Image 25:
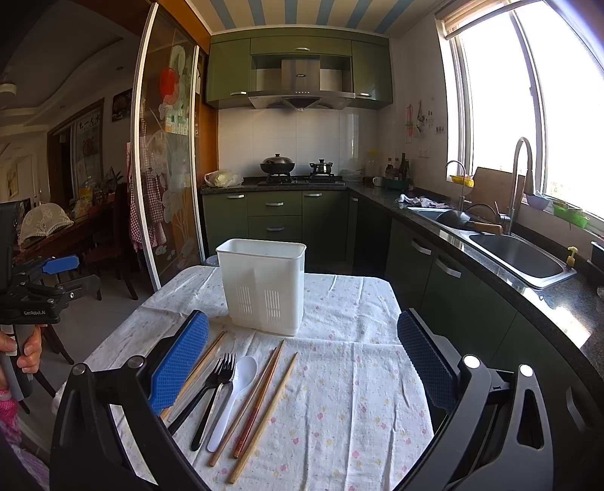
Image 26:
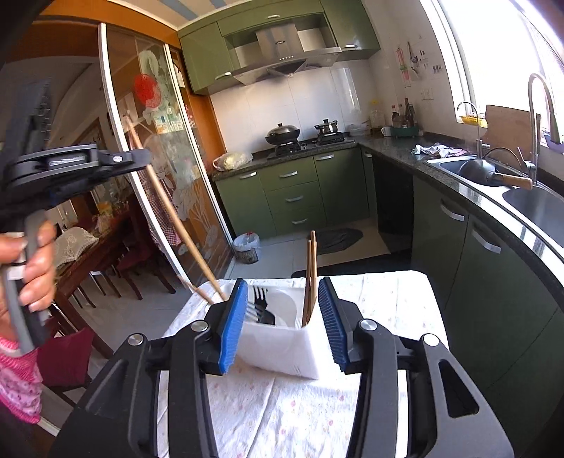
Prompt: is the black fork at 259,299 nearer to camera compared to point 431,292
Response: yes

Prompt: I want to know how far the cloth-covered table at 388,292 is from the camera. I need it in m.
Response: 0.39 meters

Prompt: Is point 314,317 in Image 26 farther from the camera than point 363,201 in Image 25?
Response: no

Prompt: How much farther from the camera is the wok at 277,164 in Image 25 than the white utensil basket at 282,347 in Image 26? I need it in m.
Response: 1.76 meters

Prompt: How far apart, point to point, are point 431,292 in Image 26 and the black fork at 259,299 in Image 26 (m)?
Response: 0.34 meters

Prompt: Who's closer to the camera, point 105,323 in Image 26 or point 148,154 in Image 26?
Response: point 148,154 in Image 26

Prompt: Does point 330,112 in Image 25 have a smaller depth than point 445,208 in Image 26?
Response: no

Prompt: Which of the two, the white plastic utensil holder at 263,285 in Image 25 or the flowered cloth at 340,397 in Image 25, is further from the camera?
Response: the white plastic utensil holder

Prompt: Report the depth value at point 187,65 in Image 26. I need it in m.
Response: 1.45 meters

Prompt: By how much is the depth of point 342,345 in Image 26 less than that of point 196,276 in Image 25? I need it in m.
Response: 0.54 meters

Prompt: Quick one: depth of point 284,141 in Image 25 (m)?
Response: 2.27 meters

